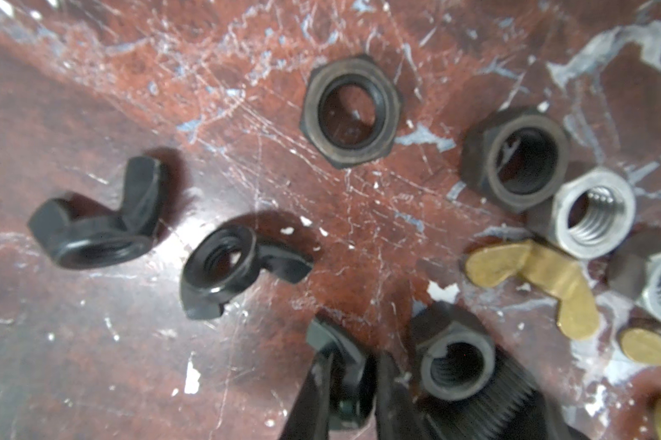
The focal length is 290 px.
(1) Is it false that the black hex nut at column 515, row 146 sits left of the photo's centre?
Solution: yes
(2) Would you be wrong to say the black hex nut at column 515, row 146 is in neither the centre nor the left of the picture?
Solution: no
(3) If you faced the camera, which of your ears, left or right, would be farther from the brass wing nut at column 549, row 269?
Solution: right
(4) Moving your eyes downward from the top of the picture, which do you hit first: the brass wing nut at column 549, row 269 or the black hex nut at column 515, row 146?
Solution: the black hex nut
